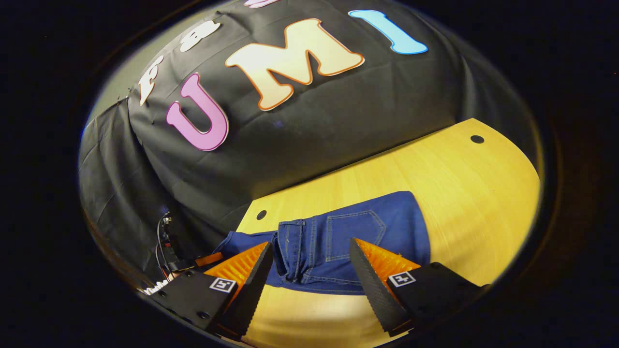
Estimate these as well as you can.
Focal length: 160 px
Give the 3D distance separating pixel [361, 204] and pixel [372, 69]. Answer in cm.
45.4 centimeters
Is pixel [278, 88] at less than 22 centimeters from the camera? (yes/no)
No
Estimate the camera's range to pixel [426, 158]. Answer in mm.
378 millimeters
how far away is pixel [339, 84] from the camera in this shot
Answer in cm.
38.3 centimeters
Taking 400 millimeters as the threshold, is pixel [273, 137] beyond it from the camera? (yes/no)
Yes
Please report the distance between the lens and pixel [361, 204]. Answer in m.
0.351 meters
